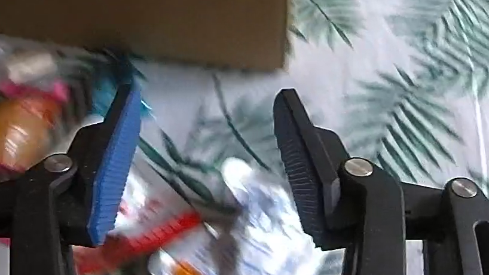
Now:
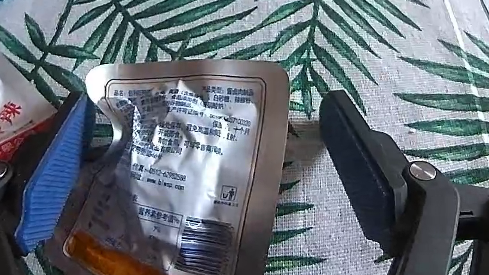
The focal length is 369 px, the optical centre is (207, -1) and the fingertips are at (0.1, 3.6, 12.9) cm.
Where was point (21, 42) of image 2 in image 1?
[159, 154]
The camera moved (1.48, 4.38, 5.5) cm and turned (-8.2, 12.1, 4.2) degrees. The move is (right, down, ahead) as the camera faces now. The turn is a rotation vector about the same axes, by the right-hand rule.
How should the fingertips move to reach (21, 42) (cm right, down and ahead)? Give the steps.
In image 1: (159, 154)
Lens distortion: too large to triangulate
Depth ~ 14.0 cm
Right of the camera ~ -7.8 cm
Down from the camera ~ 1.8 cm
Offset = (right, down, depth) - fingertips = (-7.8, 1.8, 14.0) - (0.1, 3.6, 12.9) = (-7.9, -1.8, 1.1) cm
Would closing now pinch that exact spot? no
